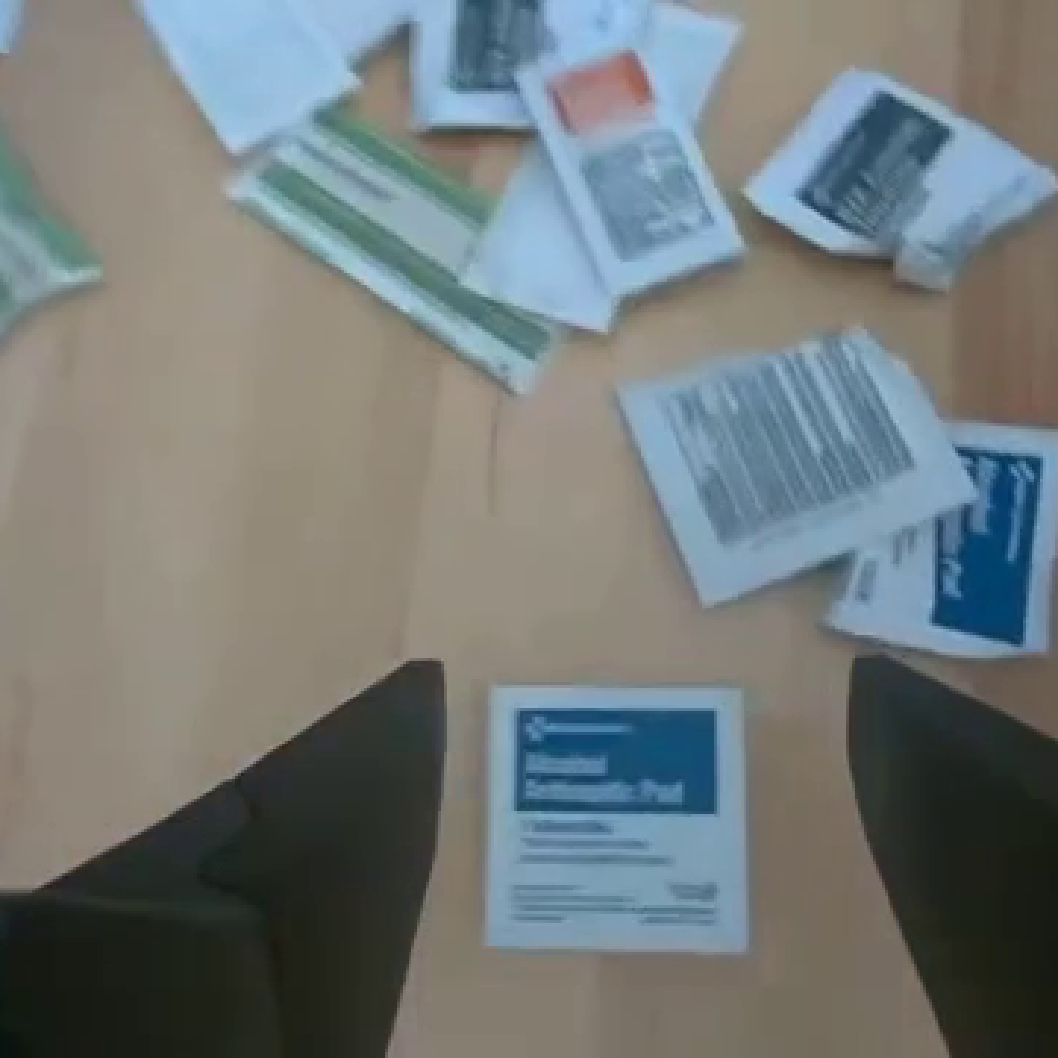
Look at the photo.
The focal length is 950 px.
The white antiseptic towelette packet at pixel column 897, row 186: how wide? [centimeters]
I'd estimate 4.8 centimeters.
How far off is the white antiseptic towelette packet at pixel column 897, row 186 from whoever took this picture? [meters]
That's 0.210 meters.
